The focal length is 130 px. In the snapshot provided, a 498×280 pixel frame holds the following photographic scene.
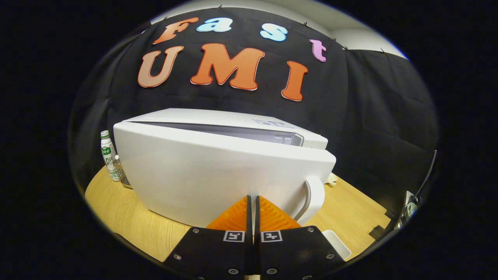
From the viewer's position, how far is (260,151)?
0.127 metres

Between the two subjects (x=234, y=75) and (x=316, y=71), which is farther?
(x=316, y=71)

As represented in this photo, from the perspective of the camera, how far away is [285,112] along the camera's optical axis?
0.686 meters

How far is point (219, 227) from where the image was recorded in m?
0.079

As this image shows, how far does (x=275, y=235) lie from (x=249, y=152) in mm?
89

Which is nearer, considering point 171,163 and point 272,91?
point 171,163

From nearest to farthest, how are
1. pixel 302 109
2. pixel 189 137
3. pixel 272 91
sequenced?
pixel 189 137 < pixel 272 91 < pixel 302 109

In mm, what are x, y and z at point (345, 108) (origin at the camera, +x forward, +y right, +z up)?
(772, 741, 340)

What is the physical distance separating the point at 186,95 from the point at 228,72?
24.1 cm

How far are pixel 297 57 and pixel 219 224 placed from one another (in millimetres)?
890

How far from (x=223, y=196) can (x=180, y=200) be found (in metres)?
0.074

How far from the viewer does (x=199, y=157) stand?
12.6 cm

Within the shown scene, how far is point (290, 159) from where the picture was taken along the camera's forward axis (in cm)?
13.1

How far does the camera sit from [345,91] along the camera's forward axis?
2.377 feet

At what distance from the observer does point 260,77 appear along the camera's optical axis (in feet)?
1.879

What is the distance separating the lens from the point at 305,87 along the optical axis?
658mm

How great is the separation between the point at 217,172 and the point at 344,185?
0.554 meters

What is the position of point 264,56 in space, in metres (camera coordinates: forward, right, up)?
(0.523, 0.064, 0.547)

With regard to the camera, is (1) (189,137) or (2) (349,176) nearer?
(1) (189,137)

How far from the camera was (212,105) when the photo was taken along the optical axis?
0.572 metres

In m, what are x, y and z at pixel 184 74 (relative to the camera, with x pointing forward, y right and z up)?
(0.467, -0.338, 0.401)

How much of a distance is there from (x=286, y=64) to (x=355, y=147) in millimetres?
806

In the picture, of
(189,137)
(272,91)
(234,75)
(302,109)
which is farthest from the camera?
(302,109)
